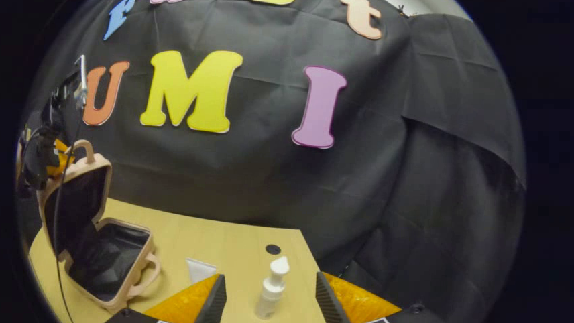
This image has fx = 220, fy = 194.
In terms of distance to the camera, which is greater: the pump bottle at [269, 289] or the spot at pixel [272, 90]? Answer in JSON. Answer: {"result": "spot at pixel [272, 90]"}
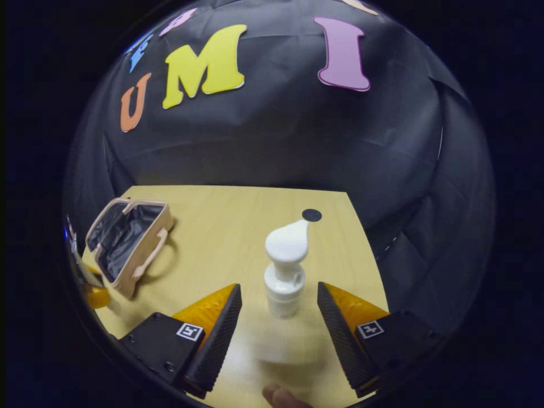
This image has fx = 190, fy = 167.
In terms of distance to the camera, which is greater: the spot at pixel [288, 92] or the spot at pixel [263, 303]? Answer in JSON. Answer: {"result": "spot at pixel [288, 92]"}
